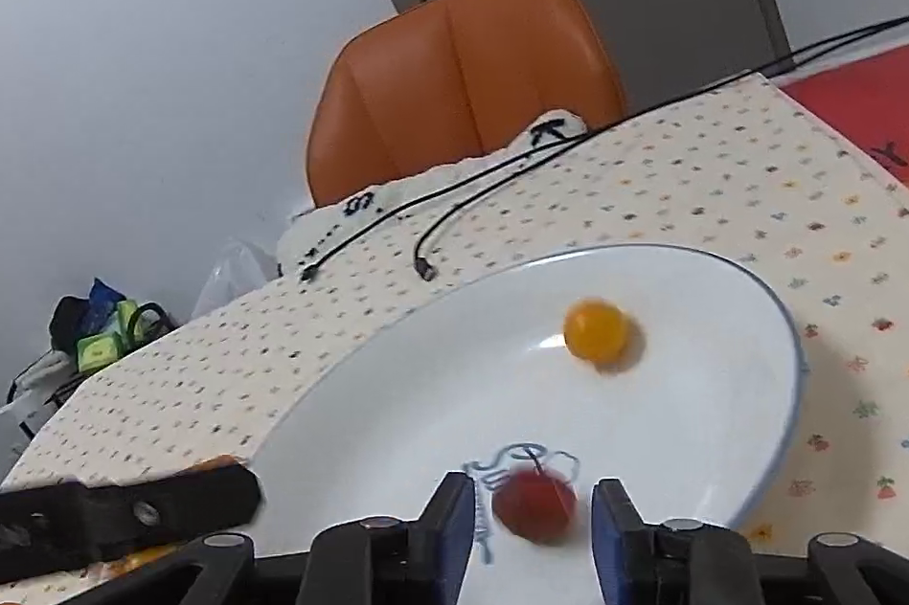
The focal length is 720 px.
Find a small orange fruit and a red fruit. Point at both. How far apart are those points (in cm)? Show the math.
Small orange fruit: at (597, 334), depth ~ 27.1 cm
Red fruit: at (534, 503), depth ~ 21.1 cm
Offset in the image plane ~ 5.5 cm
Depth offset = 27.1 - 21.1 = 6.0 cm
Distance = sqrt(offset in the image plane**2 + depth offset**2) = sqrt(5.5**2 + 6.0**2) = 8.1 cm
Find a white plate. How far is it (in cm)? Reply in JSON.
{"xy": [474, 377], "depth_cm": 30.2}
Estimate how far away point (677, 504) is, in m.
0.20
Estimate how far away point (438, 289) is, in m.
0.44
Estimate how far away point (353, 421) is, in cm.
29.2
